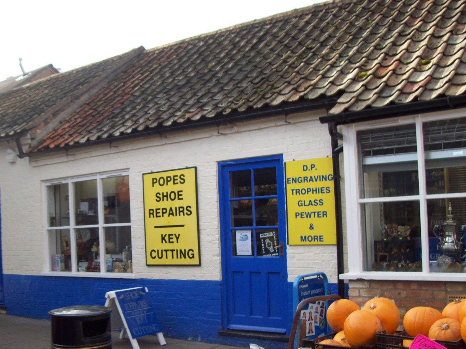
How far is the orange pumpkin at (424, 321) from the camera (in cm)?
415.6
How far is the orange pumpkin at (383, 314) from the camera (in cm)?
438.3
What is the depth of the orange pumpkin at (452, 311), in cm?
419.1
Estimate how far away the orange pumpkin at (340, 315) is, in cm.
465.2
